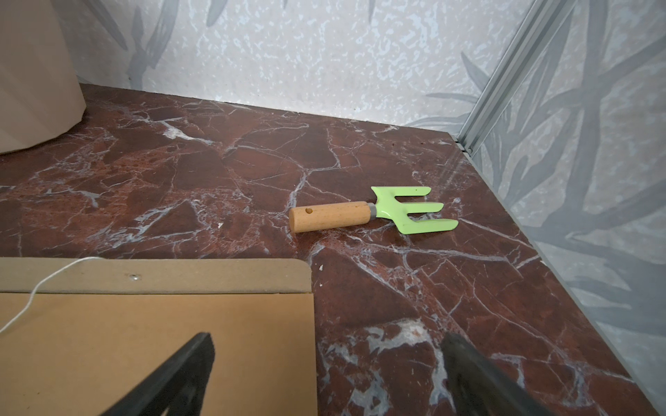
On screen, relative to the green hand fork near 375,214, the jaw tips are lower.
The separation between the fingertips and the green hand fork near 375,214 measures 0.163 m.
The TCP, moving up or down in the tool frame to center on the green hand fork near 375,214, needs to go 0.025 m down.
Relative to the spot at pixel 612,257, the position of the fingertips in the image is lower.
